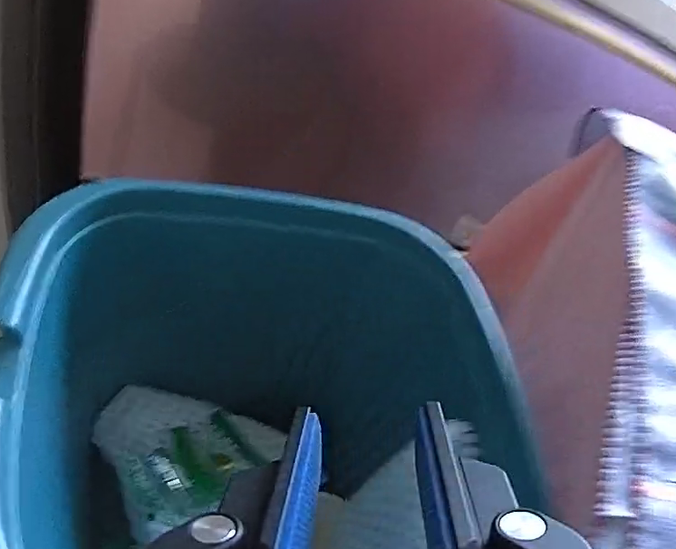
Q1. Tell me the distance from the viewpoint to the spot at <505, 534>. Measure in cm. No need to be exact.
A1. 7 centimetres

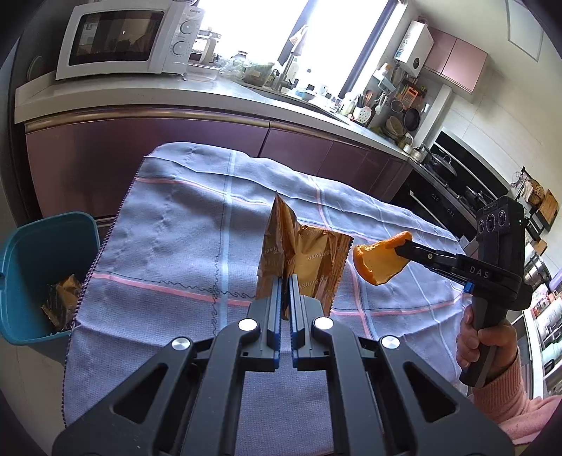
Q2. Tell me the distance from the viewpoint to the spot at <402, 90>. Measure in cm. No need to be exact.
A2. 154 centimetres

